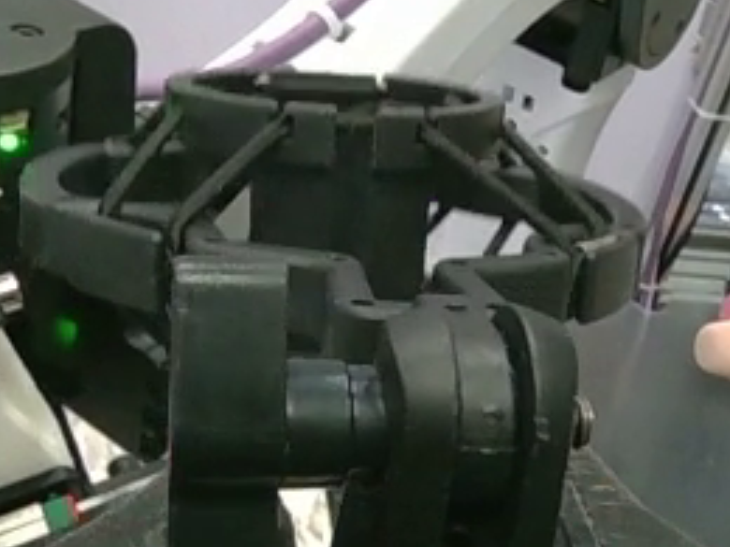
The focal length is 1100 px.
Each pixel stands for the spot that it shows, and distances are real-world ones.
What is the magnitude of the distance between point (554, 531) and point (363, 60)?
0.833ft

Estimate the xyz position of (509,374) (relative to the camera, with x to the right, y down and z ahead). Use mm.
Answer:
(13, 9, 101)

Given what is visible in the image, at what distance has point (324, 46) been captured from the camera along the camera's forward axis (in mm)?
342

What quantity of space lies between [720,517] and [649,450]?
0.237ft

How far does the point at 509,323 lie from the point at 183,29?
732 mm

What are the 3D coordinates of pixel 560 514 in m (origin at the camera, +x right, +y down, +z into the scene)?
(0.018, 0.023, 0.101)

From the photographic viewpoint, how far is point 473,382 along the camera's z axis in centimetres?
9.9

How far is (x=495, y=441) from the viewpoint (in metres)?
0.099

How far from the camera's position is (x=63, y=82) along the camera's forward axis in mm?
224

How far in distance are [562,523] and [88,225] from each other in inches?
5.68

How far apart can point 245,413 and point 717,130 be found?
2.799 feet

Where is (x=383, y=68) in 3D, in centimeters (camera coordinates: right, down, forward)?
(0.6, -6.2, 33.7)

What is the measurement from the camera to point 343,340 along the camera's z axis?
0.109m

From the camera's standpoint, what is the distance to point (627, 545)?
0.308 feet

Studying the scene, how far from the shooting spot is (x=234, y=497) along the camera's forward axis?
9.8cm

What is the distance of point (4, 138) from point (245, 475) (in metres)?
0.137

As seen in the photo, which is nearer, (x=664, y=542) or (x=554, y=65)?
(x=664, y=542)

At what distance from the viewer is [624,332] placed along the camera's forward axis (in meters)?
0.912

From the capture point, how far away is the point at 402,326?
0.103m
